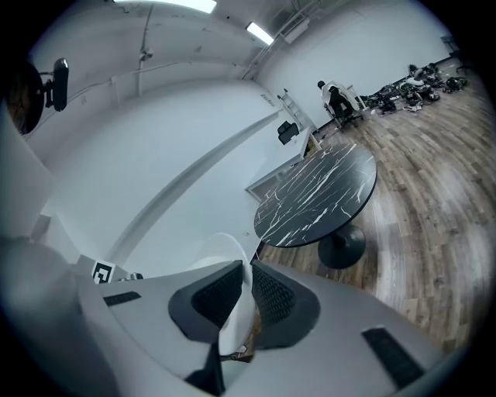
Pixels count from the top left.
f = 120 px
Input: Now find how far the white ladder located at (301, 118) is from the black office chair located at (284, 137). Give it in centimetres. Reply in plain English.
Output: Measured point to point, the black office chair located at (284, 137) and the white ladder located at (301, 118) are 216.3cm apart.
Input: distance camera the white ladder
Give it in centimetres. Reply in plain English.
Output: Measured from the camera, the white ladder is 340.5cm away.
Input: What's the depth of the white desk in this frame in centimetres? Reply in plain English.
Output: From the lens, the white desk is about 124.1cm away.
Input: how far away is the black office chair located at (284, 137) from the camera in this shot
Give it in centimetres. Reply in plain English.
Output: The camera is separated from the black office chair located at (284, 137) by 231.4cm.
